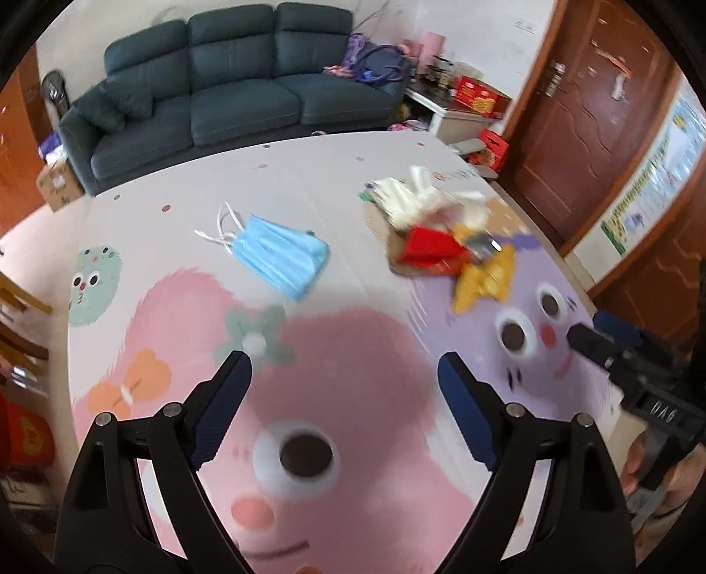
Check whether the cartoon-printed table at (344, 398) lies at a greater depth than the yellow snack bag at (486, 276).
Nope.
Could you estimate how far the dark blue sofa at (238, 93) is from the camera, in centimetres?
128.1 centimetres.
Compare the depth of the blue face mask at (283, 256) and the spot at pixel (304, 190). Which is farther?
The spot at pixel (304, 190).
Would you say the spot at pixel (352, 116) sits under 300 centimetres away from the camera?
Yep.
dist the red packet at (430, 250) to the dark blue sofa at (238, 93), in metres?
1.671 metres.
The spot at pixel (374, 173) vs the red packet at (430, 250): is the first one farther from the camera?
Yep.
